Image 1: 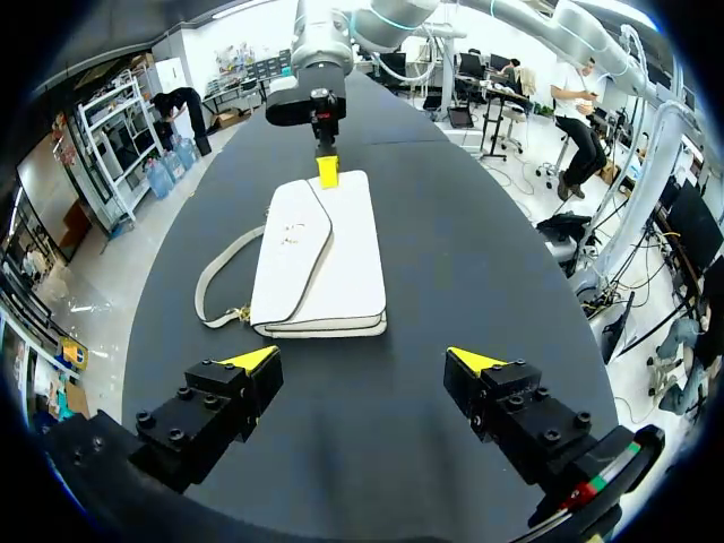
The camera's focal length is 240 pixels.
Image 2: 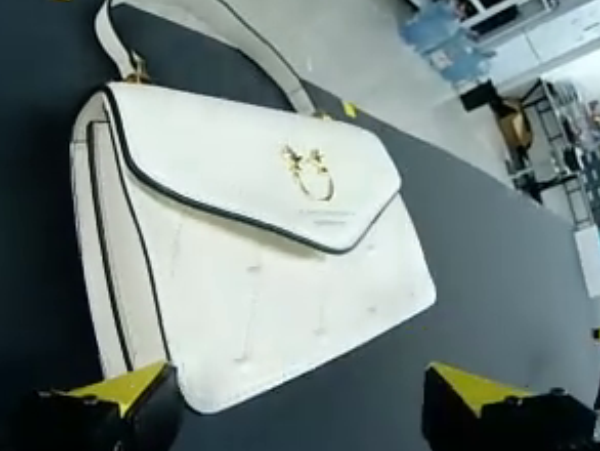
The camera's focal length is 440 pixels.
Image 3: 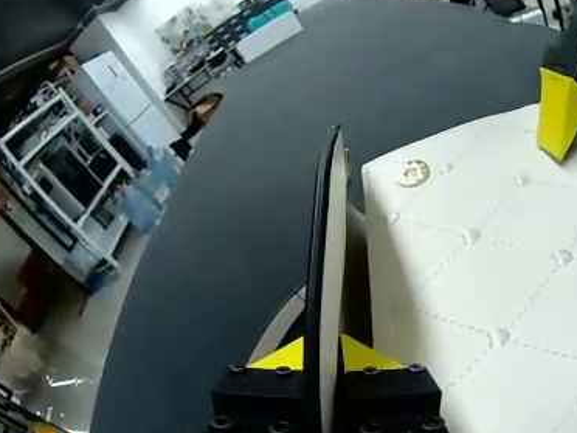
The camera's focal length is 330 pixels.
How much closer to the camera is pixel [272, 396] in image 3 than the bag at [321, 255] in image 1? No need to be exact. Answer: 166 mm
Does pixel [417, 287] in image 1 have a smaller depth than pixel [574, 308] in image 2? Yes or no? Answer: yes
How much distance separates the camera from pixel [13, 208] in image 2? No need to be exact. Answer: 162 mm
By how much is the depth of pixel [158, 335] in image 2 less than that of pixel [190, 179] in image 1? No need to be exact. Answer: 2365 mm
